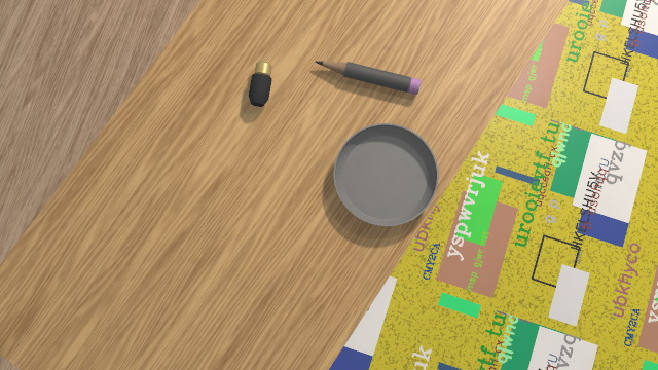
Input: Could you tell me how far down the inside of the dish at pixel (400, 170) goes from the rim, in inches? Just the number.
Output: 0.5
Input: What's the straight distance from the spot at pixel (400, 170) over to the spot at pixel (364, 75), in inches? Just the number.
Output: 3.6
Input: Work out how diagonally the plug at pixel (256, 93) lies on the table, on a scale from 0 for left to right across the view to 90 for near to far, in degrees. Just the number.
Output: 82
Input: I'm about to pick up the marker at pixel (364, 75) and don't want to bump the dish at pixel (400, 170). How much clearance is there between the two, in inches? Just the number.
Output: 1.4
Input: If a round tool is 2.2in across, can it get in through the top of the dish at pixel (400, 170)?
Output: yes
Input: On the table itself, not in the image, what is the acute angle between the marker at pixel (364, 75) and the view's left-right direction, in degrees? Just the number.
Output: 15
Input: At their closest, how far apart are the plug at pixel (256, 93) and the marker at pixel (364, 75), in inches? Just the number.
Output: 1.6
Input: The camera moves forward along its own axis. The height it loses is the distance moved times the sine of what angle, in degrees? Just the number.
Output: 80
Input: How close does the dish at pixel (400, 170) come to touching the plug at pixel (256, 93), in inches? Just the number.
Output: 3.2
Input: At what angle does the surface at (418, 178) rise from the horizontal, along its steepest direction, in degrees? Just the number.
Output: 0
